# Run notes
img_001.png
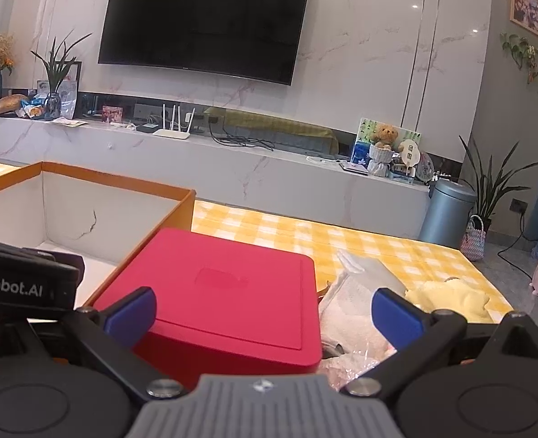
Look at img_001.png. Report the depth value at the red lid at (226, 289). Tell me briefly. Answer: About 0.20 m from the camera.
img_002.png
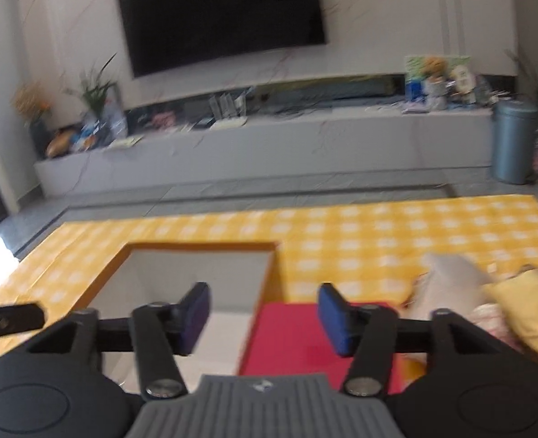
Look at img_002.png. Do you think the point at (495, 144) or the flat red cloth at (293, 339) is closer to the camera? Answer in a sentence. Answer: Pretty sure it's the flat red cloth at (293, 339).
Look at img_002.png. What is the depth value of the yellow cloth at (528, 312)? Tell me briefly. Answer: Roughly 0.25 m from the viewpoint.
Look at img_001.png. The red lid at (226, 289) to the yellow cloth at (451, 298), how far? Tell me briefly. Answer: Straight line: 0.22 m.
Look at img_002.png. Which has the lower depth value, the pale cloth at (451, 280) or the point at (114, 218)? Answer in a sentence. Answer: The pale cloth at (451, 280) is closer.
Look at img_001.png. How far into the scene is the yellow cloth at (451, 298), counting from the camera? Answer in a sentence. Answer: That's 0.28 m.
